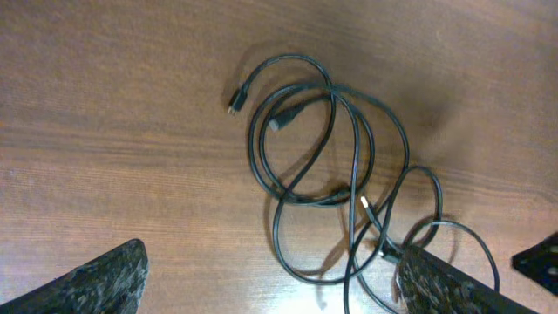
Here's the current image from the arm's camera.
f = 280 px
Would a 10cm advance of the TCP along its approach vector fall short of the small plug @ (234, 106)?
yes
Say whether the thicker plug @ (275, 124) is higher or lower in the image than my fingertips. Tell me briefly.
The thicker plug @ (275, 124) is higher in the image.
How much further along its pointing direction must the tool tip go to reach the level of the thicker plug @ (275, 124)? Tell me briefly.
Close to 22.6cm.
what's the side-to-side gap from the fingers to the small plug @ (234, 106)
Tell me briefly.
About 4.8cm to the left, I think.
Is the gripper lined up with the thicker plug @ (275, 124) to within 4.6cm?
yes
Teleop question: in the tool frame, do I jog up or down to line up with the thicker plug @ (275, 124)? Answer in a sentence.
You'd move down.
